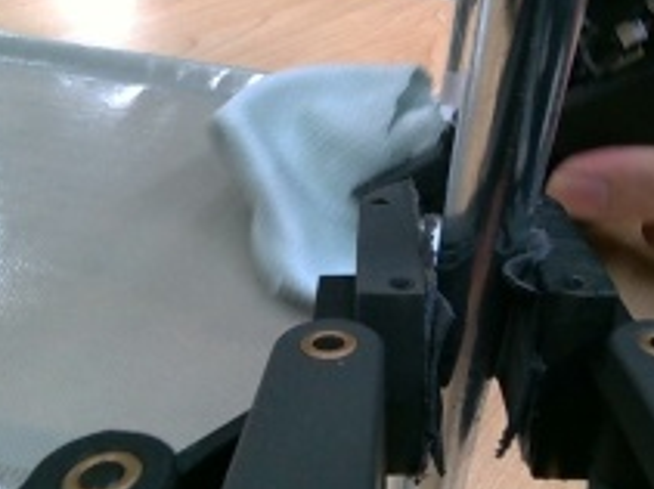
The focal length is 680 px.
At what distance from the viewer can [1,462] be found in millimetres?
177

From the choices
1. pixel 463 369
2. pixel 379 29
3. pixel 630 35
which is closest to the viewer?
pixel 463 369

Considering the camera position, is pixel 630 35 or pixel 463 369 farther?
pixel 630 35

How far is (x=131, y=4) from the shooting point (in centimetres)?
44.4

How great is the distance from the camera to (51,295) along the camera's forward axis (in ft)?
0.74

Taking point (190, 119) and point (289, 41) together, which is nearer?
point (190, 119)

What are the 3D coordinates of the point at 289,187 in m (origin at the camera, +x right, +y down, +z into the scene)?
(-0.012, -0.020, 0.237)

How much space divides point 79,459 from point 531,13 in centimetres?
6.2

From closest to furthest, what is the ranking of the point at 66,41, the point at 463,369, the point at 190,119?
the point at 463,369
the point at 190,119
the point at 66,41

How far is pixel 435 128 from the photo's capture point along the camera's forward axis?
0.24 m

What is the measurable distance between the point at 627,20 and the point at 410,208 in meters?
0.12

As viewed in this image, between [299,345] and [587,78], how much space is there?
0.505ft

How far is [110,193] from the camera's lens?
0.27 meters

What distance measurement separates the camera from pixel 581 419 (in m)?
0.08

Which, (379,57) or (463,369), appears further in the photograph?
(379,57)

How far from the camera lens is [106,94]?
0.34 m

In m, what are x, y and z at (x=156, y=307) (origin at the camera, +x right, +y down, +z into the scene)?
(-0.054, 0.020, 0.224)

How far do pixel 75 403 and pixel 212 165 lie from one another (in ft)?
0.43

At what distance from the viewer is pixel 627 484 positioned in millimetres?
71

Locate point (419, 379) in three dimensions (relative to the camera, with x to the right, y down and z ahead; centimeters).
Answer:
(1.1, 1.6, 8.0)

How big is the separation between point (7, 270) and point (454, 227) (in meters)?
0.19

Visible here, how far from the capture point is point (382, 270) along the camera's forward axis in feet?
0.27

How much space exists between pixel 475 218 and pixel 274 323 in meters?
0.15
